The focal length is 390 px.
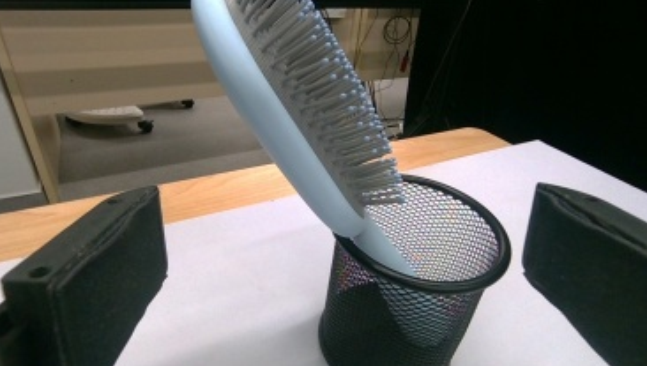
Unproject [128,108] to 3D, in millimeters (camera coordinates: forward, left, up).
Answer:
(1709, 898, 341)

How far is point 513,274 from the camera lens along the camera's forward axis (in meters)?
0.313

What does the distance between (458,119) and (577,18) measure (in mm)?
468

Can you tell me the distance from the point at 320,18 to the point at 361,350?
167 mm

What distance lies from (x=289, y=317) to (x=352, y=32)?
1412 millimetres

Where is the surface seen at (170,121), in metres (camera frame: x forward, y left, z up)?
(1.877, 0.766, 0.310)

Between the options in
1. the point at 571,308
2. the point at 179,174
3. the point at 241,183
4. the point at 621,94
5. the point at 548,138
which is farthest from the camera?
the point at 179,174

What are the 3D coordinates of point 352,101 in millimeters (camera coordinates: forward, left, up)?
(135, -10, 29)

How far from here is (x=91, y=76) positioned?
114.2cm

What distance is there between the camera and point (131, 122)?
170.7 cm

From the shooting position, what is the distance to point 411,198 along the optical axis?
231mm

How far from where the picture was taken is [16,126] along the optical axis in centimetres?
107.9

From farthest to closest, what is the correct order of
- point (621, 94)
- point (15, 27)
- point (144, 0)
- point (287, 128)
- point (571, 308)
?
1. point (621, 94)
2. point (15, 27)
3. point (144, 0)
4. point (287, 128)
5. point (571, 308)

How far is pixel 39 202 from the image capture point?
4.011 feet

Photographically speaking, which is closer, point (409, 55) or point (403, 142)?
point (403, 142)

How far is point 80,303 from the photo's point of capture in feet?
0.194

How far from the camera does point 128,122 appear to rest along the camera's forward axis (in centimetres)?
170.1

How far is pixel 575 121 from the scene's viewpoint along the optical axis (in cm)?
124.0

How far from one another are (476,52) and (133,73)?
115.3 centimetres

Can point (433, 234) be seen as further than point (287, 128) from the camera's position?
Yes

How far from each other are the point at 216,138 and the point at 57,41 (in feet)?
2.608

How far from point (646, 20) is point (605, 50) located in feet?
0.377

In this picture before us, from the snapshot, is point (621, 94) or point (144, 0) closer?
point (144, 0)
